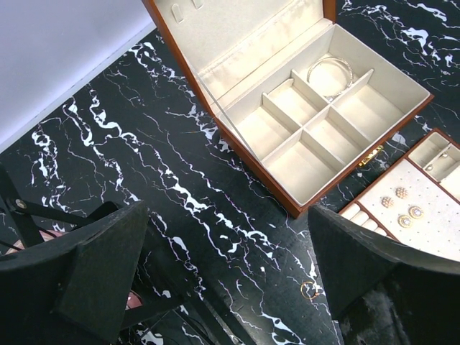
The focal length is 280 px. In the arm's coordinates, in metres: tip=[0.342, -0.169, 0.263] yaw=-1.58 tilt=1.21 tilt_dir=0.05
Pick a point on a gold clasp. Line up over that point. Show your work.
Gold clasp: pixel (364, 161)
Spot straight below the gripper: (254, 249)
Gap right in the picture: about 0.145 m
Gap up in the picture: about 0.105 m
Picture right, in the arm's axes = (cos(yaw), sin(yaw)) = (cos(-1.58), sin(-1.58)) = (-0.009, -1.000)
Picture up, in the arm's axes = (-sin(yaw), cos(yaw)) = (1.000, -0.009)
Move = gap right * picture right + gap up * picture up = 0.145 * (-0.009, -1.000) + 0.105 * (1.000, -0.009) = (0.104, -0.146) m
Goal = tip + move = (0.342, -0.169) + (0.104, -0.146) = (0.446, -0.315) m
Distance to move = sqrt(0.104^2 + (-0.146)^2) = 0.179 m
Already lined up (within 0.02 m)? 0.179 >= 0.02, so no
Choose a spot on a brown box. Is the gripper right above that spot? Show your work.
Brown box: pixel (245, 53)
Spot straight below the gripper: (254, 249)
Gap right in the picture: about -0.002 m
Gap up in the picture: about 0.242 m
Picture right, in the arm's axes = (cos(yaw), sin(yaw)) = (cos(-1.58), sin(-1.58)) = (-0.009, -1.000)
Picture up, in the arm's axes = (-sin(yaw), cos(yaw)) = (1.000, -0.009)
Move = gap right * picture right + gap up * picture up = -0.002 * (-0.009, -1.000) + 0.242 * (1.000, -0.009) = (0.242, 0.000) m
Goal = tip + move = (0.342, -0.169) + (0.242, 0.000) = (0.584, -0.169) m
Distance to move = sqrt(0.242^2 + 0.000^2) = 0.242 m
Lined up (within 0.02 m)? 0.242 >= 0.02, so no
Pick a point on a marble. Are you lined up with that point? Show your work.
Marble: pixel (133, 138)
Spot straight below the gripper: (254, 249)
Gap right in the picture: about -0.197 m
Gap up in the picture: about 0.177 m
Picture right, in the arm's axes = (cos(yaw), sin(yaw)) = (cos(-1.58), sin(-1.58)) = (-0.009, -1.000)
Picture up, in the arm's axes = (-sin(yaw), cos(yaw)) = (1.000, -0.009)
Move = gap right * picture right + gap up * picture up = -0.197 * (-0.009, -1.000) + 0.177 * (1.000, -0.009) = (0.179, 0.195) m
Goal = tip + move = (0.342, -0.169) + (0.179, 0.195) = (0.521, 0.026) m
Distance to move = sqrt(0.179^2 + 0.195^2) = 0.265 m
Lined up (within 0.02 m)? 0.265 >= 0.02, so no
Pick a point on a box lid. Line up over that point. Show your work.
Box lid: pixel (226, 39)
Spot straight below the gripper: (254, 249)
Gap right in the picture: about -0.023 m
Gap up in the picture: about 0.239 m
Picture right, in the arm's axes = (cos(yaw), sin(yaw)) = (cos(-1.58), sin(-1.58)) = (-0.009, -1.000)
Picture up, in the arm's axes = (-sin(yaw), cos(yaw)) = (1.000, -0.009)
Move = gap right * picture right + gap up * picture up = -0.023 * (-0.009, -1.000) + 0.239 * (1.000, -0.009) = (0.239, 0.021) m
Goal = tip + move = (0.342, -0.169) + (0.239, 0.021) = (0.581, -0.148) m
Distance to move = sqrt(0.239^2 + 0.021^2) = 0.240 m
Already lined up (within 0.02 m)? 0.240 >= 0.02, so no
